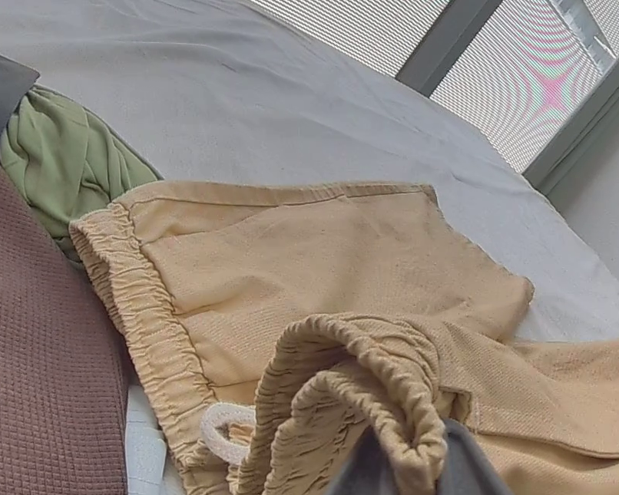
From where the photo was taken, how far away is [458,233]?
1.720 ft

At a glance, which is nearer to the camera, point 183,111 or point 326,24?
point 183,111

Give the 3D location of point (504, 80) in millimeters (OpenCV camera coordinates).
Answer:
(847, -748, 1526)

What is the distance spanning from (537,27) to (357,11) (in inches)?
32.65

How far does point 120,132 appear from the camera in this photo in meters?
0.31

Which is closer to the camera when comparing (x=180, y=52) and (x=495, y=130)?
(x=180, y=52)

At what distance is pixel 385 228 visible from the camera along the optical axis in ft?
1.30

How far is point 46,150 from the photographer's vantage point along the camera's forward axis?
207 mm

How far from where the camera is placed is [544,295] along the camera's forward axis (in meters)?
0.54

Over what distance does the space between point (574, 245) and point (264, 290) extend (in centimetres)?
105.9

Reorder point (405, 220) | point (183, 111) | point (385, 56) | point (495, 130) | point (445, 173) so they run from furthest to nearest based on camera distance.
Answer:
point (495, 130)
point (385, 56)
point (445, 173)
point (405, 220)
point (183, 111)

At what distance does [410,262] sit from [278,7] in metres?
1.10

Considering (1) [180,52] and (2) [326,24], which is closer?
(1) [180,52]

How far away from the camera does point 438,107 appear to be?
55.05 inches

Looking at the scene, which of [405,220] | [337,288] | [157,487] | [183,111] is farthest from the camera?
[405,220]

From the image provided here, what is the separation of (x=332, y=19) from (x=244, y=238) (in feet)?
3.98

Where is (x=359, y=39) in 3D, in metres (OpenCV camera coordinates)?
(0.153, -0.746, 1.311)

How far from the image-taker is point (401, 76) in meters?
1.47

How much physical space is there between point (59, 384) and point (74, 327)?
0.03 m

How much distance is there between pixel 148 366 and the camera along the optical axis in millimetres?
179

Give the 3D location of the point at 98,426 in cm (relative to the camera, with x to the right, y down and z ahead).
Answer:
(-8.6, 7.1, 14.9)

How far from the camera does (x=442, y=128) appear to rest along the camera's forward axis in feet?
3.60

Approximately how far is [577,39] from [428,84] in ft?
2.89
